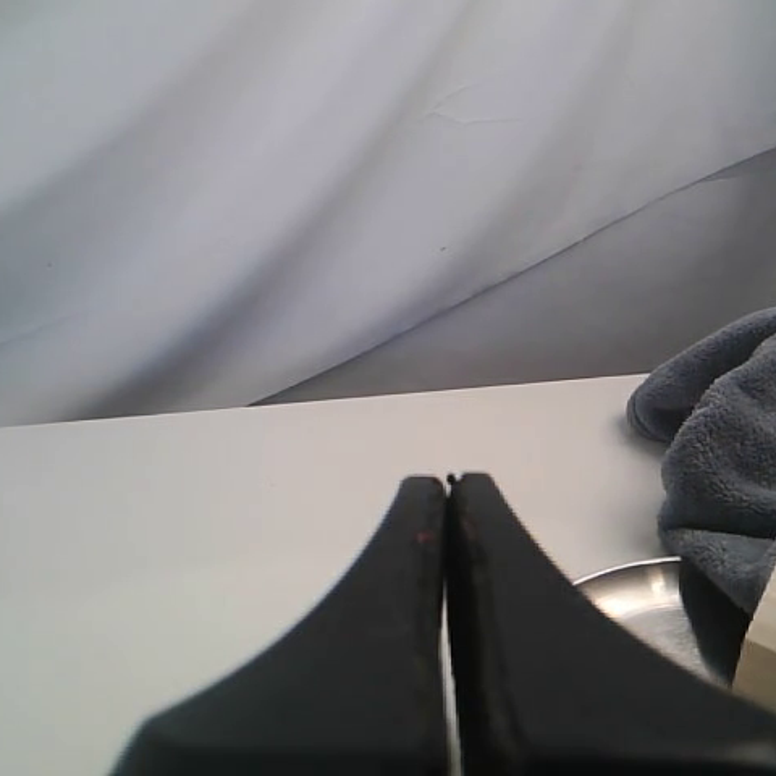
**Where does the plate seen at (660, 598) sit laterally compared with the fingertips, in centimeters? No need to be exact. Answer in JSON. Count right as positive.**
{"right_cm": 9}

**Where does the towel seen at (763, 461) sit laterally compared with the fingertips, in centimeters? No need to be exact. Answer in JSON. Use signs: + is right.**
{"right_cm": 14}

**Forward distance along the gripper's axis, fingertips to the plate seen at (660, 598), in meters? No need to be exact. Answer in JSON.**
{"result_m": 0.19}

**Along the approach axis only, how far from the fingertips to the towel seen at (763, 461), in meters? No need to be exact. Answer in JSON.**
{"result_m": 0.20}

